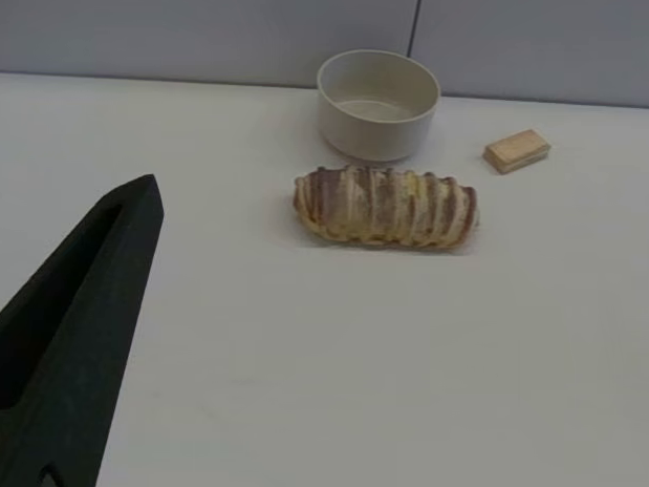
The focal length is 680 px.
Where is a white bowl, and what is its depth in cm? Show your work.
Pixel: (379, 89)
Edge pixels: (319, 106), (436, 106)
Span in pixels = 436 − 319 = 117 px
Actual span ≈ 11.1 cm
Depth = focal length × actual span ÷ span in pixels = 680 × 11.1 ÷ 117 = 64.5 cm
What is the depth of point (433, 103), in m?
0.612
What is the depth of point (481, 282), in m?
0.544
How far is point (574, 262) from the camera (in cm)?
57.3
